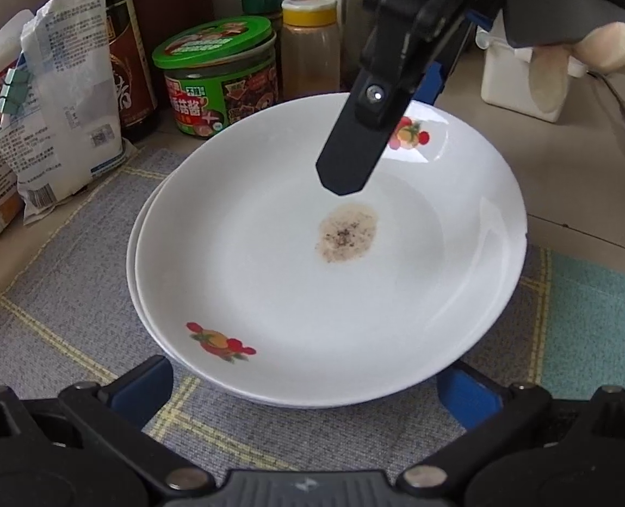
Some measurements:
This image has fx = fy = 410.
### depth from camera for the green-lidded jar at (216, 77)
No need to be exact.
28 cm

### depth from camera for the brown stain at (347, 235)
No need to be exact.
20 cm

### depth from camera for the grey mat at (55, 322)
No need to be exact.
20 cm

### depth from camera for the salt bag at (61, 88)
No need to be exact.
24 cm

### depth from camera for the yellow-capped shaker at (311, 45)
No need to be exact.
32 cm

